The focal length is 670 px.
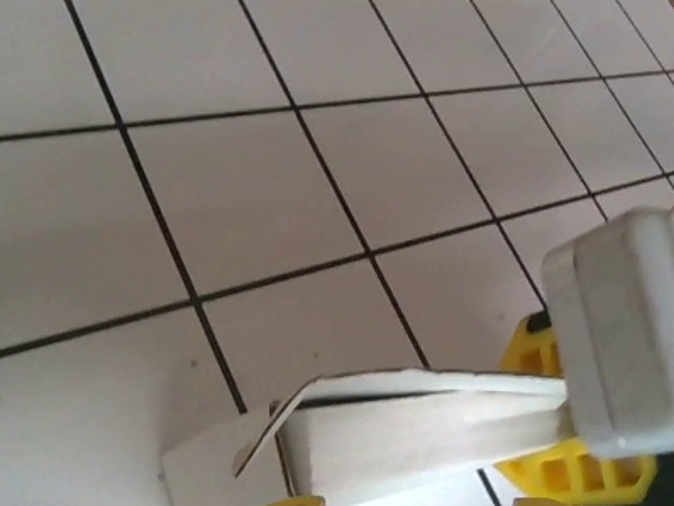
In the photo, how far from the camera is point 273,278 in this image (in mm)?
338

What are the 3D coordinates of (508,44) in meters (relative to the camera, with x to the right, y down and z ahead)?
(0.135, -0.163, 0.521)

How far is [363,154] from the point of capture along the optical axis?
0.403m

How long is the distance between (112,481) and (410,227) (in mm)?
206

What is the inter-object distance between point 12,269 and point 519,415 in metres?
0.218

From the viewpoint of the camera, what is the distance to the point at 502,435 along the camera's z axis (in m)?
0.180

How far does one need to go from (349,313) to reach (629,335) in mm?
240

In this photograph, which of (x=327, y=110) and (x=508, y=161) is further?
(x=508, y=161)

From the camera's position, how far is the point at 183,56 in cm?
38.6

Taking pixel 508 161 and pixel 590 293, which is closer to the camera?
pixel 590 293

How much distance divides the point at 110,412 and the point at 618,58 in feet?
1.690

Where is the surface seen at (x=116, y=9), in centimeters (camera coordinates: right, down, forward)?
(-11.9, -13.2, 38.3)

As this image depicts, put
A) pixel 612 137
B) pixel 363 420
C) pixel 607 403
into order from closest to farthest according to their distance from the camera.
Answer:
1. pixel 607 403
2. pixel 363 420
3. pixel 612 137

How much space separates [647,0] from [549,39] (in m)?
0.196

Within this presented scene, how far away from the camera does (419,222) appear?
1.289ft

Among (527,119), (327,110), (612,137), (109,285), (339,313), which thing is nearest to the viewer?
(109,285)

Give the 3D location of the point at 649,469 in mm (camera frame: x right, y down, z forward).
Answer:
(82, 57, 165)

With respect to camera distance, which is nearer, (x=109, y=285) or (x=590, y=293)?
(x=590, y=293)

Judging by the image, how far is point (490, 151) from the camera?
17.67 inches

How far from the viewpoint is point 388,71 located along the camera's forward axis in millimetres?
447

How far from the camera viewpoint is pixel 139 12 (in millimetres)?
389

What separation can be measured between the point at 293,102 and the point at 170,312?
0.156 metres

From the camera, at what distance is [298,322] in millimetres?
331
